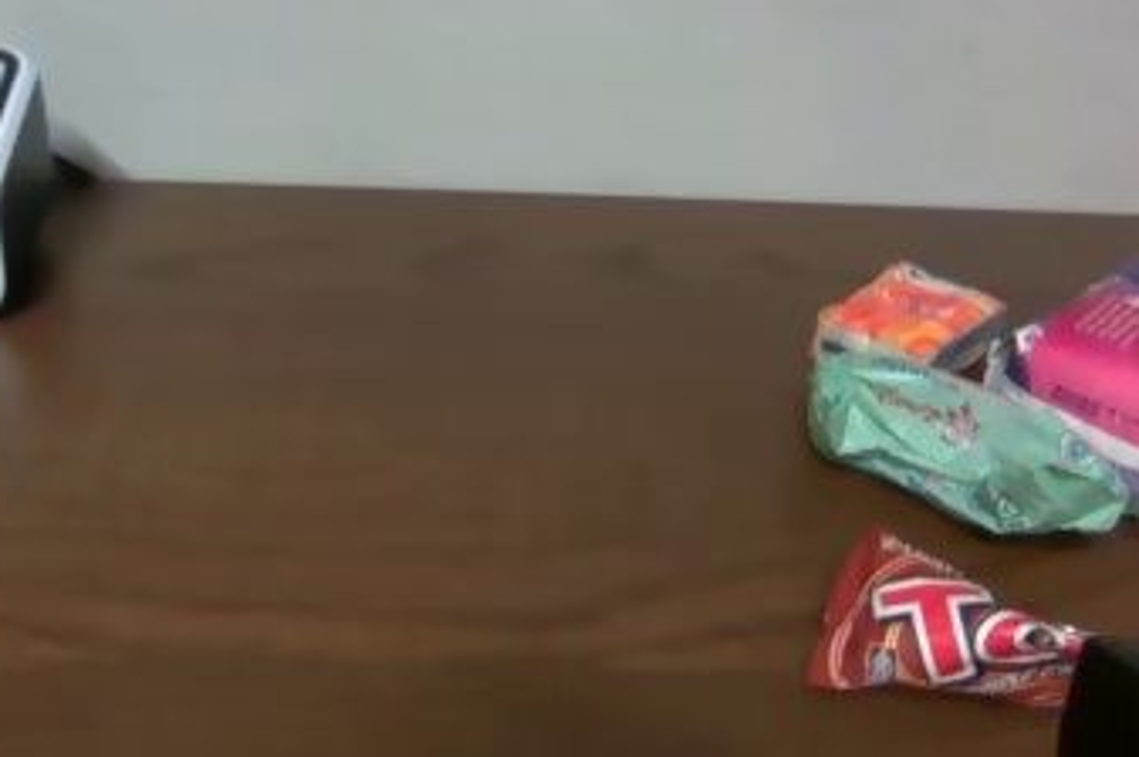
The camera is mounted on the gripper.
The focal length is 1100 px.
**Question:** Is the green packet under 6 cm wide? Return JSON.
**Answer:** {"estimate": true}

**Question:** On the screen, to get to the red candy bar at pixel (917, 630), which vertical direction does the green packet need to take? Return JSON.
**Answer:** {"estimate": "down"}

